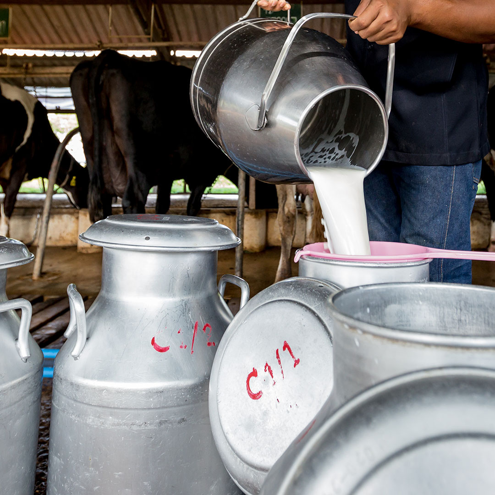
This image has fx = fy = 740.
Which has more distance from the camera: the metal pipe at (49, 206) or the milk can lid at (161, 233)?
the metal pipe
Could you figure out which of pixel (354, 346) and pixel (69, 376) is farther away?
pixel (69, 376)
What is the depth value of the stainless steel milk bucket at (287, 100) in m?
roughly 1.200 m
